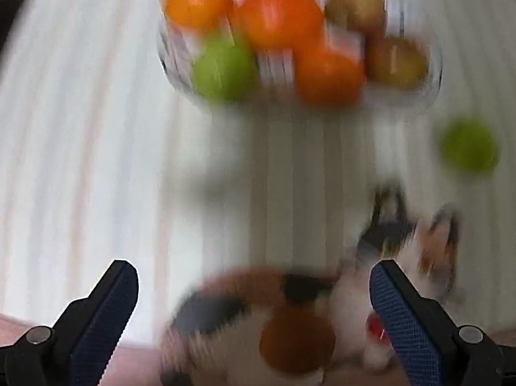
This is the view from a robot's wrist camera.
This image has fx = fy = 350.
If the smaller orange at 197,1 were nudged slightly to the left in the image, would the gap between it and the large orange at 279,19 in the photo shrink?
Answer: No
Interpolating halfway from the smaller orange at 197,1 toward the large orange at 279,19, is the new point to the right or left of where you started?
Answer: Right
